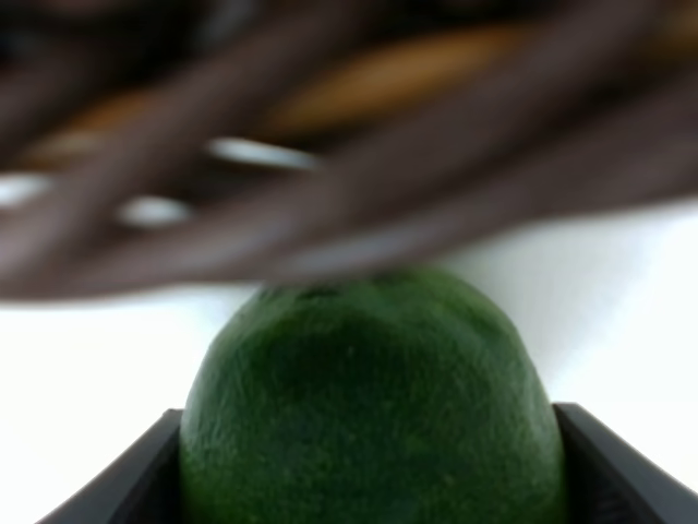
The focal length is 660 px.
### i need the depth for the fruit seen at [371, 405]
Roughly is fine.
approximately 0.08m

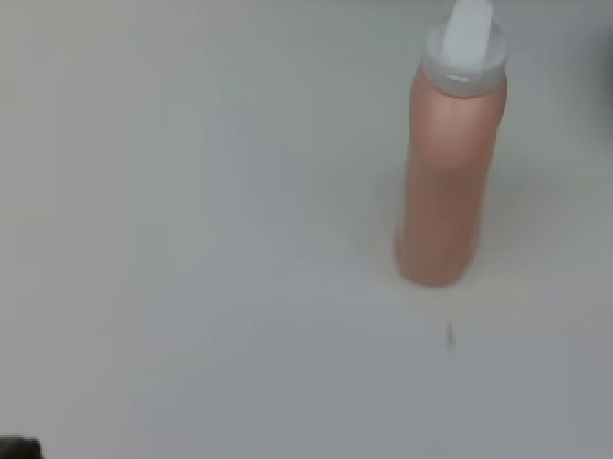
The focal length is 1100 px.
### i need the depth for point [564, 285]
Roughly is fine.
approximately 0.42m

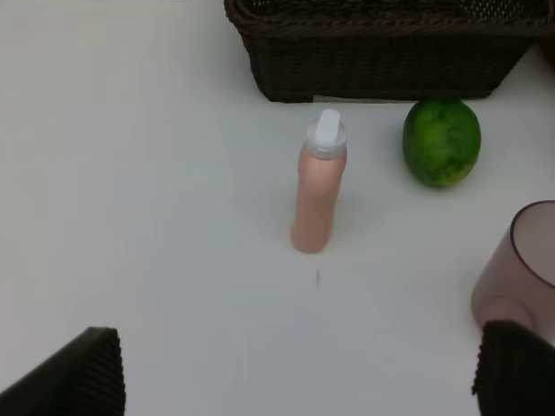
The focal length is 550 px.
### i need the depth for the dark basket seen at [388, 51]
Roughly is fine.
approximately 0.48m

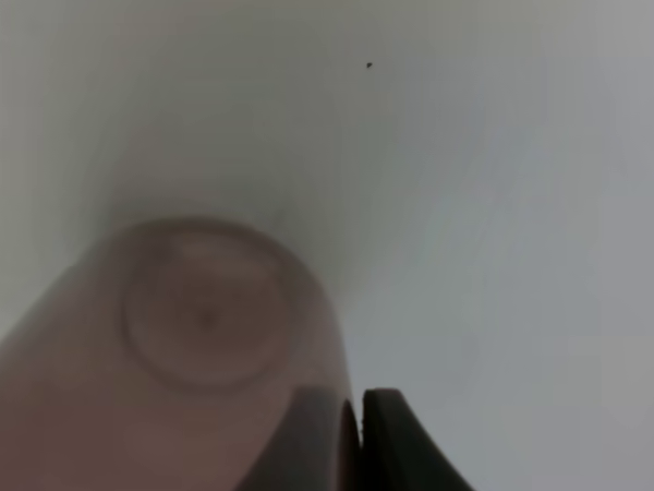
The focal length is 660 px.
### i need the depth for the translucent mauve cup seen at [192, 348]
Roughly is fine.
approximately 0.16m

